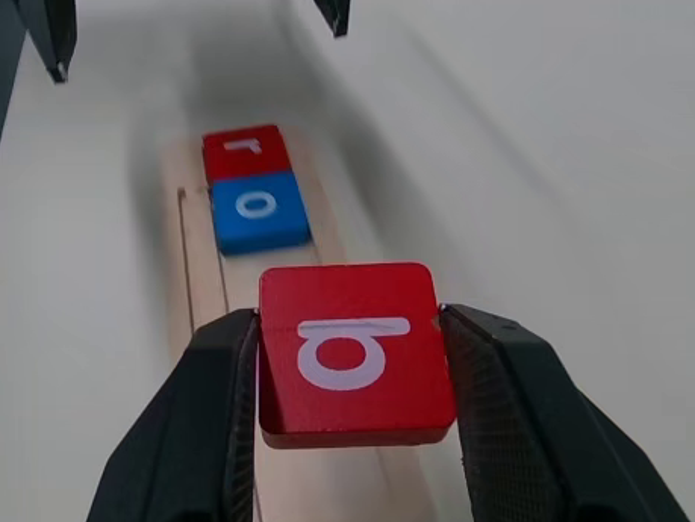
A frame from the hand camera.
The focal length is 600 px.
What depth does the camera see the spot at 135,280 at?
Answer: About 7.9 in.
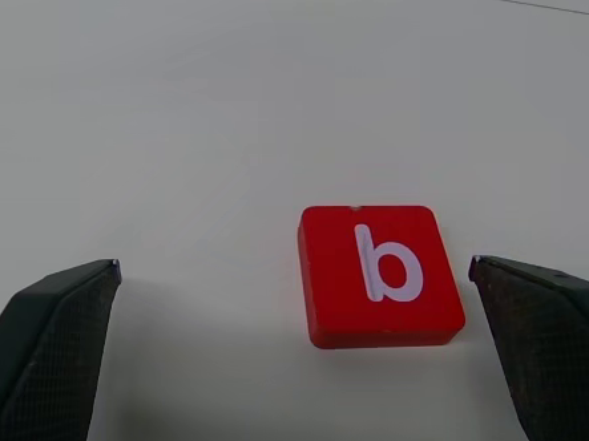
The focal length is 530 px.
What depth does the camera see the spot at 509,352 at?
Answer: About 3.6 in.
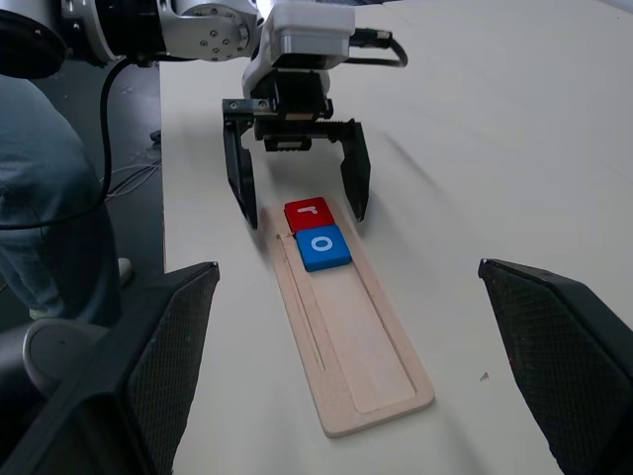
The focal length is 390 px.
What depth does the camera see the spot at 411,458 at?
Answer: About 7.1 in.
